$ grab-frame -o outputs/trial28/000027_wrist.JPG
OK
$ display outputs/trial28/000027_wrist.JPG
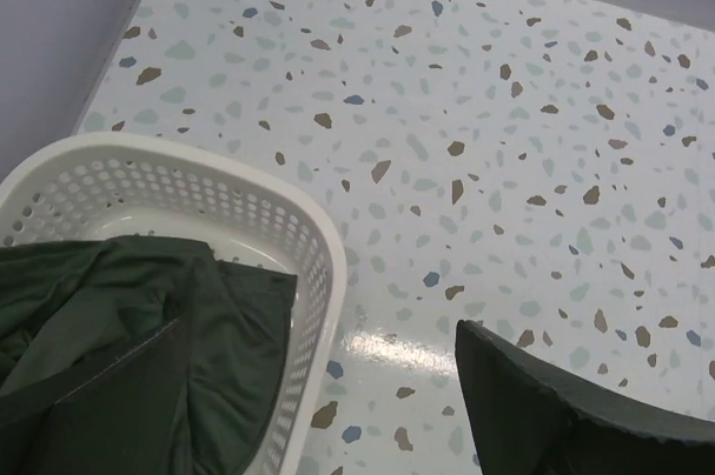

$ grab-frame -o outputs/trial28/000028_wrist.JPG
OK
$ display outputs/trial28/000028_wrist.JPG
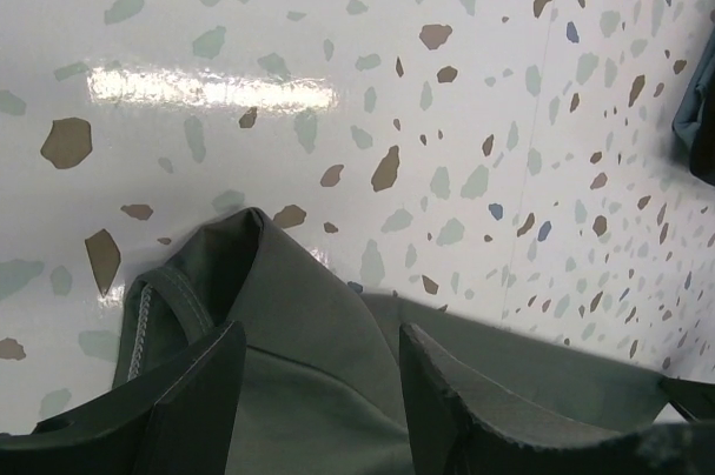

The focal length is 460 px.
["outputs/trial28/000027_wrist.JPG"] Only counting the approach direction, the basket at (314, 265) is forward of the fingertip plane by 0.146 metres.
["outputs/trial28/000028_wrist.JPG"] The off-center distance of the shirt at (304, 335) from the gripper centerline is 0.010 metres to the left.
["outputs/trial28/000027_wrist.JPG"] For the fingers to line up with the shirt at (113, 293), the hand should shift 0.166 metres to the left.
